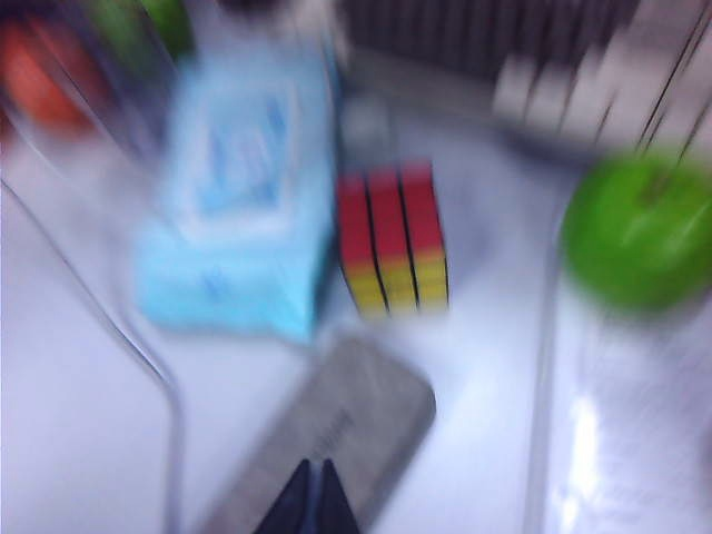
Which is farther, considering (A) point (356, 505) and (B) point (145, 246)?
(B) point (145, 246)

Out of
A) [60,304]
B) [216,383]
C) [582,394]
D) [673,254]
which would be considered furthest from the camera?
[60,304]

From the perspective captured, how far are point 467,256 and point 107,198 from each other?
0.992ft

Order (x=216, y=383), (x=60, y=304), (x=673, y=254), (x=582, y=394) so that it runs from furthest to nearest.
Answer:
(x=60, y=304)
(x=216, y=383)
(x=582, y=394)
(x=673, y=254)

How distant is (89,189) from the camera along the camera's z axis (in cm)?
43.6

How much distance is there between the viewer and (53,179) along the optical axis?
451 mm

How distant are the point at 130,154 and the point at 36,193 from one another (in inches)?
4.34

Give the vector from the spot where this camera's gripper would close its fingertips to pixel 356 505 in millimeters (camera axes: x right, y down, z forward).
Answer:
(6, 79, 151)

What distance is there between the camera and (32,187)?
17.76 inches

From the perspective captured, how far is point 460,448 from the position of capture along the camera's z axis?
0.28 m

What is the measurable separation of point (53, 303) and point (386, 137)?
0.28 metres

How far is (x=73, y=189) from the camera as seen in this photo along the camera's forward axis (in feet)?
1.44

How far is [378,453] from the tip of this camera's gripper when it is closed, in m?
0.17

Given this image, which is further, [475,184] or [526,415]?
[475,184]

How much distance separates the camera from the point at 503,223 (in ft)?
1.12

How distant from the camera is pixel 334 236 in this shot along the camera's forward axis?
324 mm

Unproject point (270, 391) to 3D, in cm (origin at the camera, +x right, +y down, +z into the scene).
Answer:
(-5.8, 7.9, 31.8)

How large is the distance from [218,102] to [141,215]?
110mm

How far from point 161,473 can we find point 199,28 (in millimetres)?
413

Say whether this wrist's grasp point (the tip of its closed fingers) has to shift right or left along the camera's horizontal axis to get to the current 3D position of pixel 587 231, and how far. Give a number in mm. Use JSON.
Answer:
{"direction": "right", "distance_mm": 124}

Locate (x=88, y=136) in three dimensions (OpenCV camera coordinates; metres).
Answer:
(-0.239, -0.113, 0.444)

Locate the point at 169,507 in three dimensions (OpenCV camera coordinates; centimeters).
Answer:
(-11.2, 14.1, 29.5)

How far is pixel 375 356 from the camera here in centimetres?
28.1

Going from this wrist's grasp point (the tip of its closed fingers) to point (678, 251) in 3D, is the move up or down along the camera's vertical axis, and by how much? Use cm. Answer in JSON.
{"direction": "up", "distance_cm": 4.3}

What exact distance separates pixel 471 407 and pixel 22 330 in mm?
328

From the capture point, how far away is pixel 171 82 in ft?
1.26

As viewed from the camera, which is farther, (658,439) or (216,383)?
(216,383)
